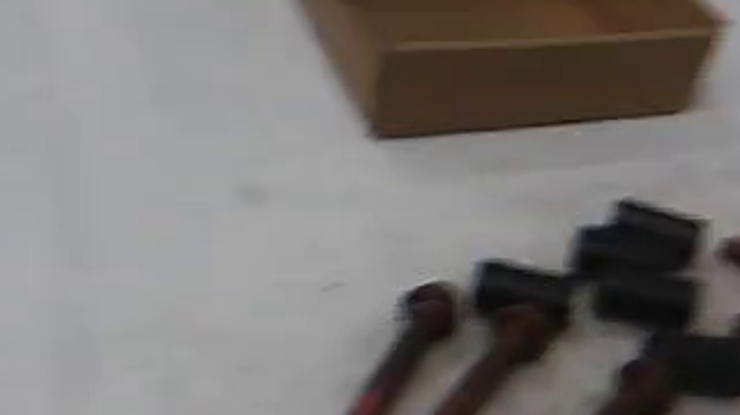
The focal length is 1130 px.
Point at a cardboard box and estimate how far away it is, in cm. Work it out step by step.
Position in the image: (473, 8)
Endpoints: (307, 9), (711, 9)
Size in pixels = 711 - 307 = 404 px
Physical size ≈ 17.3 cm
Distance from the camera = focal length · physical size / size in pixels = 1130 · 17.3 / 404 = 48.4 cm
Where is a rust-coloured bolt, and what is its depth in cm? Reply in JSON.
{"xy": [427, 310], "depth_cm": 33.9}
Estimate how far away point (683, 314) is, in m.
0.362
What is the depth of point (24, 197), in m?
0.366
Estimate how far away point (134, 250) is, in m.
0.354
